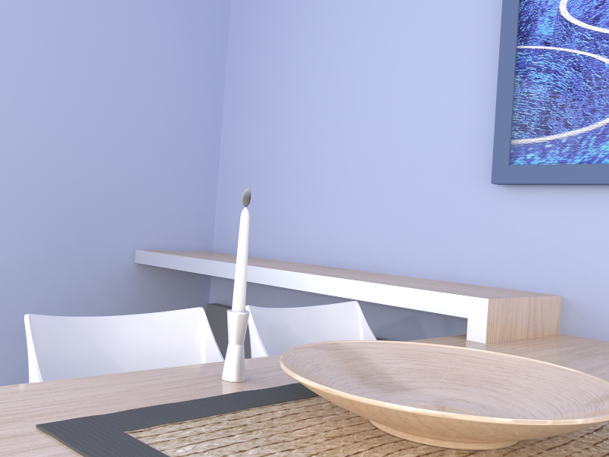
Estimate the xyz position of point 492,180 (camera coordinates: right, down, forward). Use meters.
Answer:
(0.64, -0.16, 2.31)

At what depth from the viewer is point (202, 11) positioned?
335 cm

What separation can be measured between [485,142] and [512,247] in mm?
384

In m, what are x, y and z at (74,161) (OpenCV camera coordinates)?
(-1.01, -0.30, 2.90)

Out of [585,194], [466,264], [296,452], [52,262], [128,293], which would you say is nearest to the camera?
[296,452]

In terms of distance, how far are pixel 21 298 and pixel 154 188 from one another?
2.61 ft

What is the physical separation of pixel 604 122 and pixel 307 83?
1371 mm

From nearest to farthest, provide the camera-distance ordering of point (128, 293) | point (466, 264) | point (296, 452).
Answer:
point (296, 452)
point (466, 264)
point (128, 293)

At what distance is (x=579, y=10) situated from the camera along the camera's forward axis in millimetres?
2126

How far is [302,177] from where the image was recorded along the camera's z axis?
304 cm

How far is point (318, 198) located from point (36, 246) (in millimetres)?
1225

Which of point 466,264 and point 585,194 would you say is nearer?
point 585,194

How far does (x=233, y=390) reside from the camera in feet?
3.72

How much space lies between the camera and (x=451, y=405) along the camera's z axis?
43.0 inches

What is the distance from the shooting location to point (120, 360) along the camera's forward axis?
4.92ft

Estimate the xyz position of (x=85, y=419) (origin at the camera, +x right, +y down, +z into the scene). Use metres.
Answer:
(-0.30, 0.26, 0.90)

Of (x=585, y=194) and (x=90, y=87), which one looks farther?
(x=90, y=87)

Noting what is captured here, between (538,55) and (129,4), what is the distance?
6.04ft

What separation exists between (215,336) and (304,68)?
135 centimetres

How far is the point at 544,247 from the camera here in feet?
7.37

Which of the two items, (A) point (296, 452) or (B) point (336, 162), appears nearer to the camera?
(A) point (296, 452)

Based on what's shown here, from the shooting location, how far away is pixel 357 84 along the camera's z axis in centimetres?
284

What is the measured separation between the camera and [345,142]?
287cm
